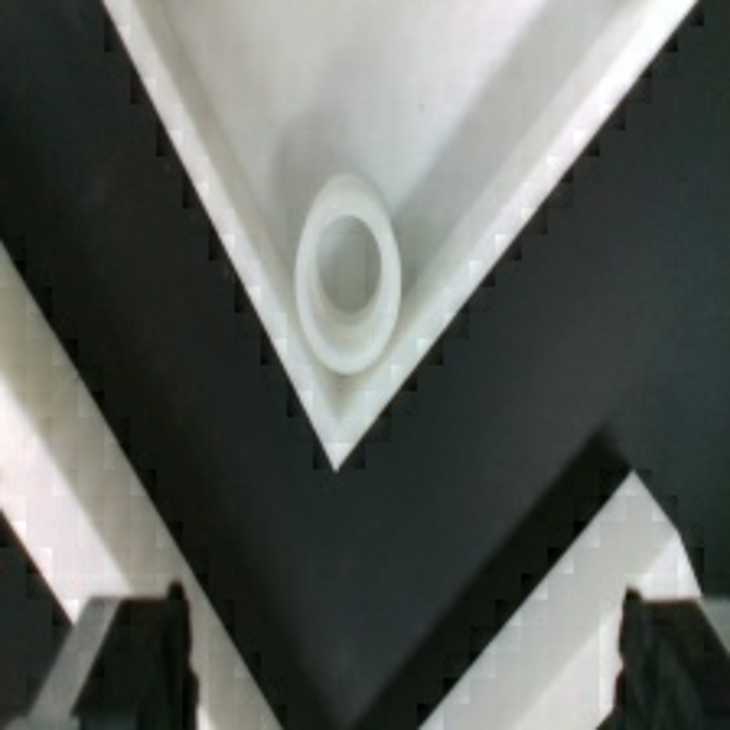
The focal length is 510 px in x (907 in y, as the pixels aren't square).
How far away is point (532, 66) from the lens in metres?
0.174

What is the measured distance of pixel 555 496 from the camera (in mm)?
202

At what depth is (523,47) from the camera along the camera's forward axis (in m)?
0.173

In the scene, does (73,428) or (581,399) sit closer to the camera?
(73,428)

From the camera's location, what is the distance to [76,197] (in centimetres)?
17.4

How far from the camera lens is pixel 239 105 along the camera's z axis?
17.2 centimetres

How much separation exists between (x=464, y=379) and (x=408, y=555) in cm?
4.6

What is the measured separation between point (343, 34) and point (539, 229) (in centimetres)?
7.9

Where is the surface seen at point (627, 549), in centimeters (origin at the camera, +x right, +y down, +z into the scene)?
(9.1, 3.8, 18.2)

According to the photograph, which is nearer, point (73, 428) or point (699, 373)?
point (73, 428)

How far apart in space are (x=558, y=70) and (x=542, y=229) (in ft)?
0.100

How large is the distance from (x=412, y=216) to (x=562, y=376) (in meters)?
0.067

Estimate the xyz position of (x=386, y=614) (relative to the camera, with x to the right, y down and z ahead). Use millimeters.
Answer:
(6, 58, 207)

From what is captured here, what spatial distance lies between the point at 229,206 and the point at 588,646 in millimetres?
145

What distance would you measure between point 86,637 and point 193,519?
0.126 m

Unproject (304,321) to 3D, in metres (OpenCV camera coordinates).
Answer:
(-0.020, -0.007, 0.157)

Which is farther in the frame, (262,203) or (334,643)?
(334,643)

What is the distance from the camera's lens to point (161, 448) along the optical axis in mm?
191

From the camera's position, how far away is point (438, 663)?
8.35 inches

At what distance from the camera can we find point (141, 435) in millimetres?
189

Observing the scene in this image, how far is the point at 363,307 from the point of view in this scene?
0.184m
